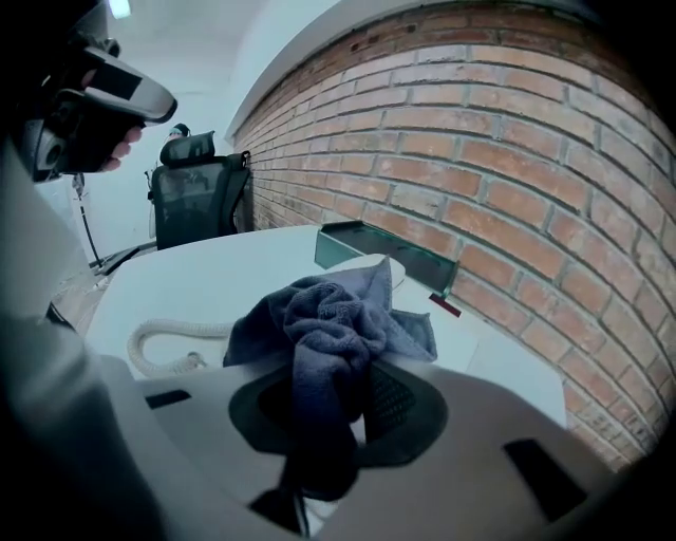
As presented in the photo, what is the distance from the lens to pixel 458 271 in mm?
270

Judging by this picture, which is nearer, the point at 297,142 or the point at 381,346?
the point at 381,346

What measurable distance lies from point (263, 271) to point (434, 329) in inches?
11.32

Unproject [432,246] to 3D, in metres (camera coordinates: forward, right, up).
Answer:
(0.301, 0.187, 0.050)

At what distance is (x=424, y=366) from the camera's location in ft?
0.242

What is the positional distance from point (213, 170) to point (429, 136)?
36.49 inches

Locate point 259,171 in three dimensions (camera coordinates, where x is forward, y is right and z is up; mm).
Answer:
(944, -579, 699)

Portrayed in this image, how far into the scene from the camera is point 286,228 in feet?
1.671

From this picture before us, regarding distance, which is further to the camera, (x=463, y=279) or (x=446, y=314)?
(x=463, y=279)

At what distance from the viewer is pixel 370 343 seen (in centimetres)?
9.0

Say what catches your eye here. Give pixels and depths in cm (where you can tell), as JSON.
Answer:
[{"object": "black chair", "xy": [200, 191], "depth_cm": 61.1}, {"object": "dark blue-grey cloth", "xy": [331, 317]}, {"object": "dark flat box", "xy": [407, 258], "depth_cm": 26.1}]

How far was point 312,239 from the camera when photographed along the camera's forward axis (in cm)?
46.0

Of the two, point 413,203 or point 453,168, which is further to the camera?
point 413,203

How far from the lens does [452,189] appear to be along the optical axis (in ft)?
0.792

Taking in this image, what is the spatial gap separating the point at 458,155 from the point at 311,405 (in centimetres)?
38.6

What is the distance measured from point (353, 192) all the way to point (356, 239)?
0.637ft

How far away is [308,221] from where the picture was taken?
0.613 m

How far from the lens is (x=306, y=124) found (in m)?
0.479
